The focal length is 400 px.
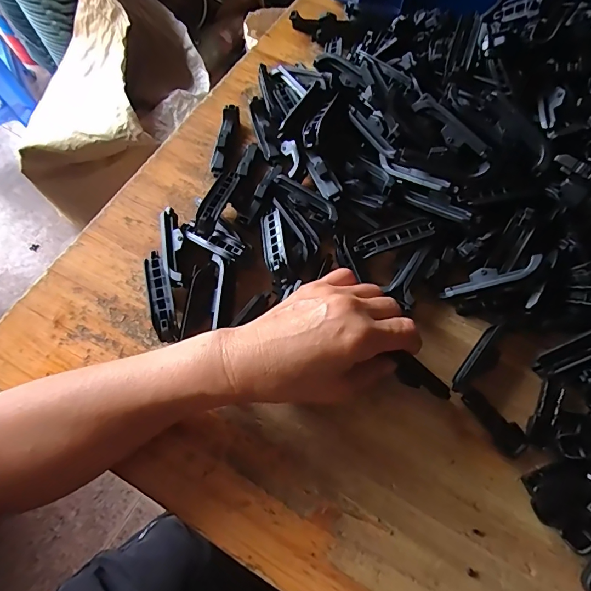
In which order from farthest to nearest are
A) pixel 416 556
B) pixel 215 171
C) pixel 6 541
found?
pixel 6 541 > pixel 215 171 > pixel 416 556

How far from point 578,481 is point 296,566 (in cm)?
18.9

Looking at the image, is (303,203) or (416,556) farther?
(303,203)

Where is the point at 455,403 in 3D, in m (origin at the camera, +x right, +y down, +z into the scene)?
(0.117, 0.078, 0.287)

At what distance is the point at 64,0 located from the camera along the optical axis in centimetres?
92.9

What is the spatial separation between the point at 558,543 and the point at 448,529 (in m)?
0.072

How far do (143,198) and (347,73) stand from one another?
0.707ft

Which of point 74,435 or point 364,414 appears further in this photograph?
point 364,414

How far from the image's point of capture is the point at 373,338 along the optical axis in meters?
0.228

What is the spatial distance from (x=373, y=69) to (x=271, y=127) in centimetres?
10.4

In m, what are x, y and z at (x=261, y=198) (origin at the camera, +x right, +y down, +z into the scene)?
(-0.029, -0.085, 0.345)

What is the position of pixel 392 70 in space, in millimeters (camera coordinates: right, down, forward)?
(84, -195, 344)

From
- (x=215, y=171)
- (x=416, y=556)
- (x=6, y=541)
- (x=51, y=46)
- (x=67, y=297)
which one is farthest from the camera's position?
(x=51, y=46)

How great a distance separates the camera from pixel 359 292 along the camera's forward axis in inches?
10.12

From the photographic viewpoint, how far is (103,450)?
0.791ft

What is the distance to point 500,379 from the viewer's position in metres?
0.294

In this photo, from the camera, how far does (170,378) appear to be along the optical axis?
231 millimetres

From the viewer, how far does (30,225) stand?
47.74 inches

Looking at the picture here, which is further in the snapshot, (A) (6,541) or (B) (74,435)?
(A) (6,541)

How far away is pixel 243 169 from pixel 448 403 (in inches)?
10.06

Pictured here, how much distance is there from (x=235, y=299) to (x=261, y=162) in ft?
0.451

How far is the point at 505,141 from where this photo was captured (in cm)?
30.0

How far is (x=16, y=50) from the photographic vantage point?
1442 millimetres
